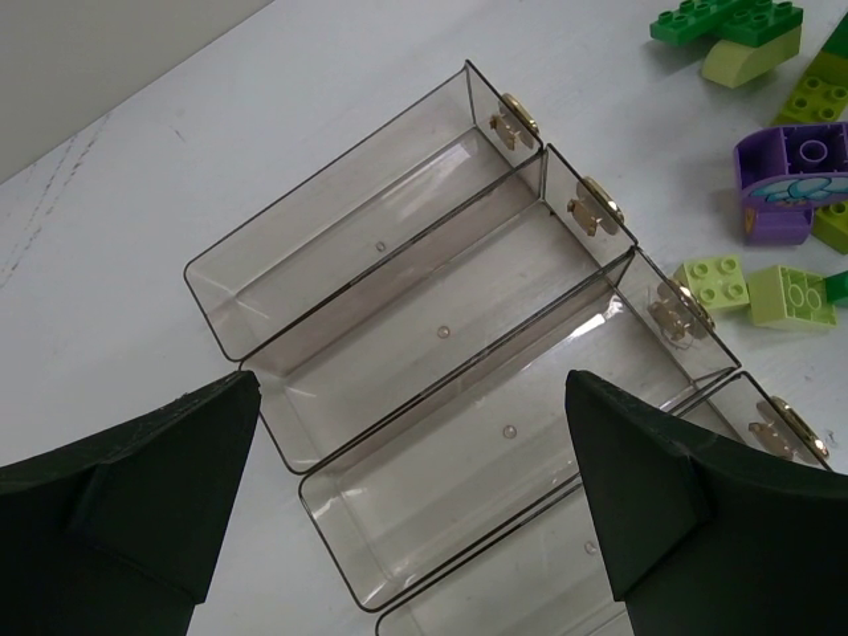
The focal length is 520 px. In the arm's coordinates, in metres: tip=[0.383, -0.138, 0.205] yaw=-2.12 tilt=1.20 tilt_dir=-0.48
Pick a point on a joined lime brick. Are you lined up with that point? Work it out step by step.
Joined lime brick: at (787, 297)
Where the gripper would land if lowered vertically: (475, 437)
Gap right in the image ~ 0.182 m
Gap up in the image ~ 0.069 m
Image right, in the arm's axes = (cos(yaw), sin(yaw)) = (cos(-2.12), sin(-2.12)) = (-0.522, -0.853)
Image up, in the arm's axes = (-sin(yaw), cos(yaw)) = (0.853, -0.522)
Move = gap right * image right + gap up * image up = 0.182 * (-0.522, -0.853) + 0.069 * (0.853, -0.522) = (-0.036, -0.191) m
Goal = tip + move = (0.383, -0.138) + (-0.036, -0.191) = (0.347, -0.329) m
Length of the move = sqrt((-0.036)**2 + (-0.191)**2) = 0.194 m
Lined up (within 0.02 m)? 0.194 >= 0.02, so no
